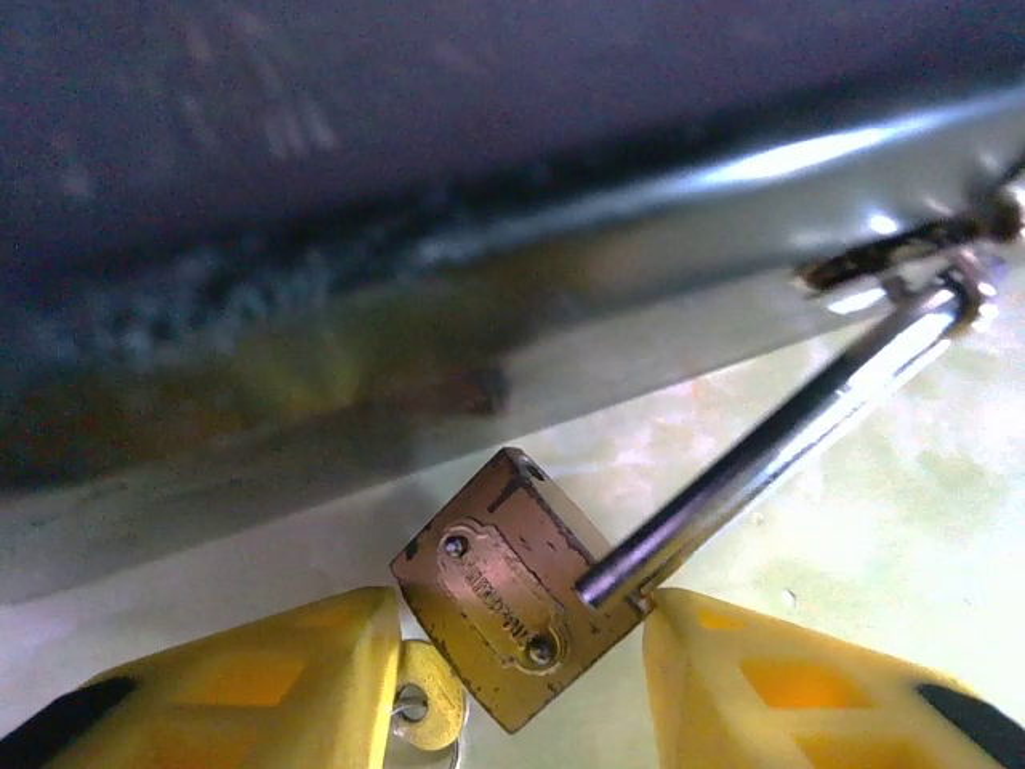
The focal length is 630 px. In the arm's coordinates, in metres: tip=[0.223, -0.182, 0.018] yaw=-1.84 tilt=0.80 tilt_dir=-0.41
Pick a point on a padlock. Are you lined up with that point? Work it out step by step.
Padlock: pixel (508, 590)
Going straight down, the gripper lands at: (519, 580)
Gap right in the image ≈ -0.003 m
Gap up in the image ≈ -0.001 m
Image right, in the arm's axes = (cos(yaw), sin(yaw)) = (cos(-1.84), sin(-1.84)) = (-0.266, -0.964)
Image up, in the arm's axes = (-sin(yaw), cos(yaw)) = (0.964, -0.266)
Move = gap right × image right + gap up × image up = -0.003 × (-0.266, -0.964) + (-0.001) × (0.964, -0.266) = (0.000, 0.003) m
New position = tip + move = (0.223, -0.182) + (0.000, 0.003) = (0.223, -0.179) m
Length of the move = √(0.000² + 0.003²) = 0.003 m
Lined up (within 0.02 m)? 0.003 < 0.02, so yes
